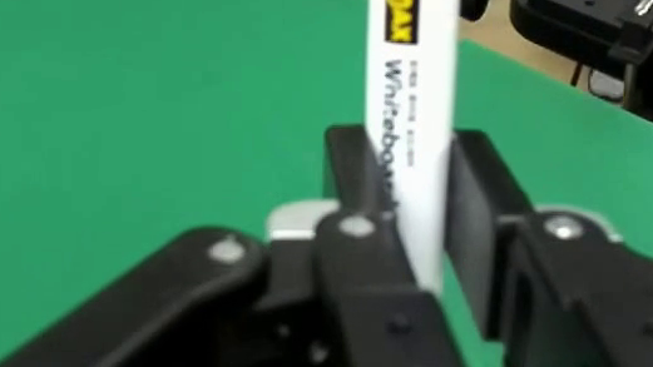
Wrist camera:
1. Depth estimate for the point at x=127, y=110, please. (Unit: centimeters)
54.6
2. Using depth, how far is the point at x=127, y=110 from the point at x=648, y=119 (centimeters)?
30.5
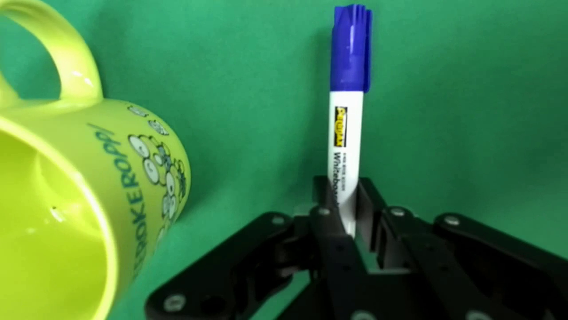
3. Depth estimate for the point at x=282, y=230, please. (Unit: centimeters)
11.6
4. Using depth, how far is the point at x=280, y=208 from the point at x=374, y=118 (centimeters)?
7.3
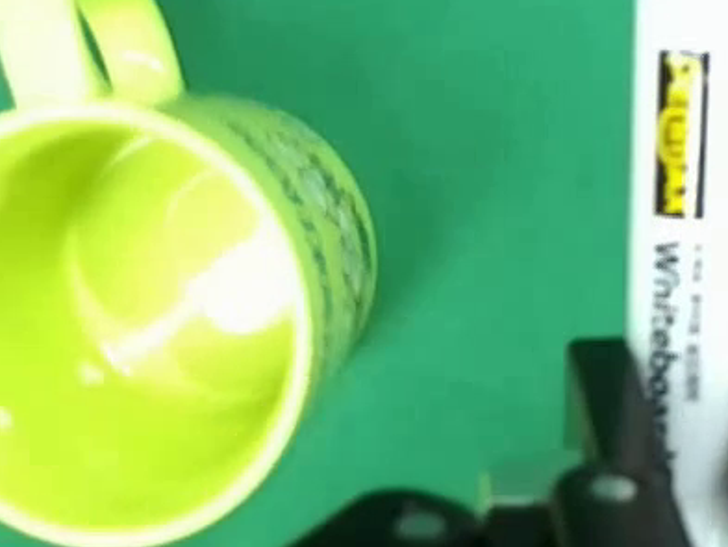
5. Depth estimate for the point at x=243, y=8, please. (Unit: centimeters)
34.3
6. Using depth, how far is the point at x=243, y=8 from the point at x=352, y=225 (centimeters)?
6.6
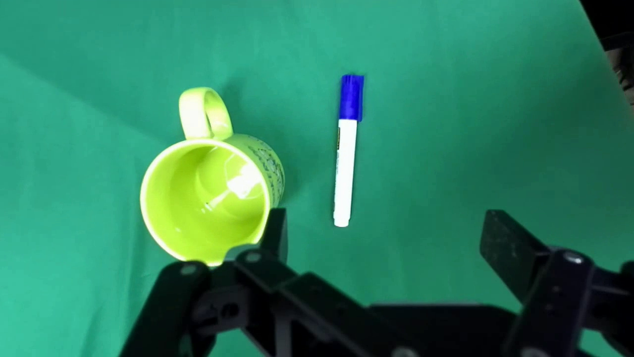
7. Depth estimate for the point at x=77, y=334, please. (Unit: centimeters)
36.8
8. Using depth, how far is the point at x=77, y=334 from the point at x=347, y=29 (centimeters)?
39.5
